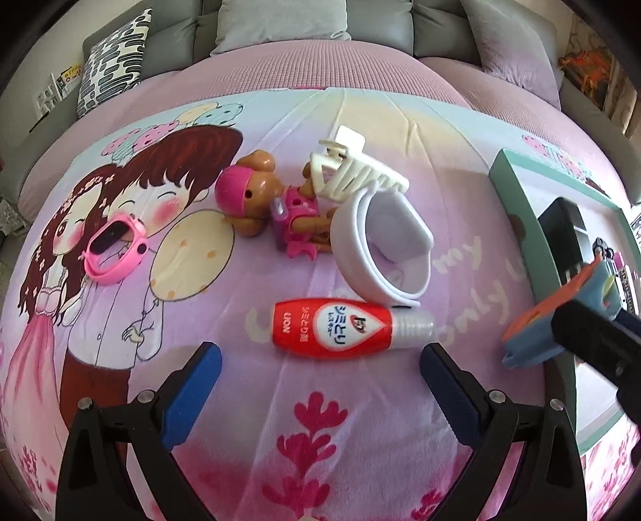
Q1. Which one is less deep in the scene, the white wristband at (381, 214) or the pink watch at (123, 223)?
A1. the white wristband

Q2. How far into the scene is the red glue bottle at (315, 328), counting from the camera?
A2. 10.0 centimetres

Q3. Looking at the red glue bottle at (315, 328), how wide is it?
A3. 2.5 centimetres

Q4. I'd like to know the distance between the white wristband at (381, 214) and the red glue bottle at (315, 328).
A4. 6.3 centimetres

